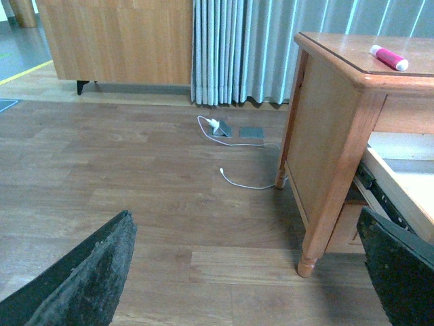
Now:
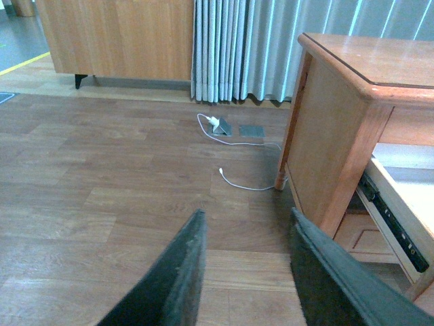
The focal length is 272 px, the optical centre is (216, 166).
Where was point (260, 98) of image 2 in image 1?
[260, 101]
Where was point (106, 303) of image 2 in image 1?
hidden
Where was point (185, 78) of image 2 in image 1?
[185, 82]
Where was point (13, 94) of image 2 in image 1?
[17, 100]
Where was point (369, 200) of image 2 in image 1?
[366, 188]
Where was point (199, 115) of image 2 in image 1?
[199, 118]
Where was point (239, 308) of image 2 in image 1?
[242, 302]
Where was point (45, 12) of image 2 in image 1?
[47, 20]
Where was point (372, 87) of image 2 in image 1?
[365, 76]
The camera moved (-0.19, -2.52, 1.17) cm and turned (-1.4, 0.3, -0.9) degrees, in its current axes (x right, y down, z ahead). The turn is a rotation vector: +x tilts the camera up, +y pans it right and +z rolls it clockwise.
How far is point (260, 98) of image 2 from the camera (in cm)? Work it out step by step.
In image 1: (260, 101)
Lens distortion: small
Corrected for the turn = (260, 101) rotated by (1.4, -0.3, 0.9) degrees = (260, 95)
Disparity in y = 95 - 98 = -3 px, too small to triangulate
Estimated depth: about 157.2 cm
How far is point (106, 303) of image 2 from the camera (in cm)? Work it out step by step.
In image 1: hidden, so can't triangulate
Estimated depth: about 61.3 cm
